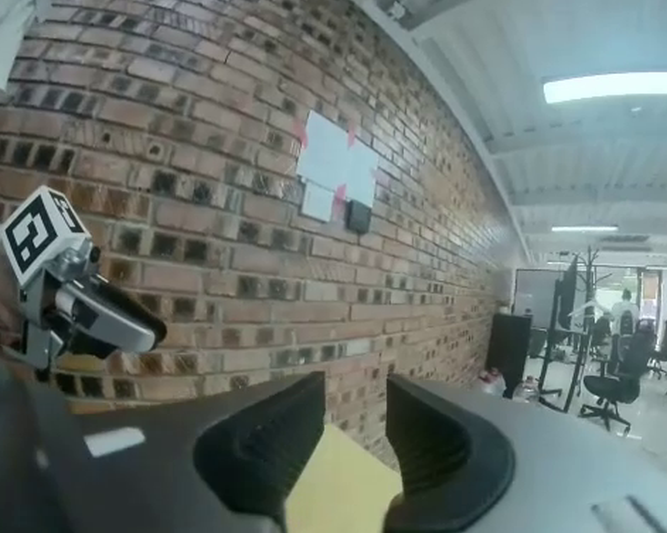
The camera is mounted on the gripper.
**What depth does the camera see the surface at 334,241 at?
1. 105.3 cm 2. 62.6 cm**
2

**Which of the surface at 468,328 and the surface at 343,287 is the camera farther from?
1. the surface at 343,287 2. the surface at 468,328**
2

**How far from the camera would you say the surface at 373,149 is?
1. 104.5 cm 2. 71.0 cm**
2

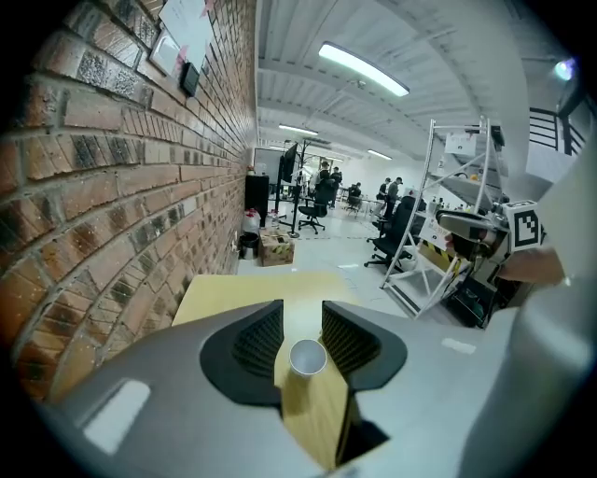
**What depth does the camera see the surface at 326,117 at?
1. 172.7 cm 2. 297.2 cm 3. 511.6 cm 4. 880.5 cm**
2

**Which of the surface at 404,158 and the surface at 252,166 is the camera farther from?
1. the surface at 404,158 2. the surface at 252,166**
1

**How far from the camera would you say the surface at 348,257 is?
1. 88.1 cm 2. 223.6 cm 3. 356.2 cm 4. 140.3 cm**
2

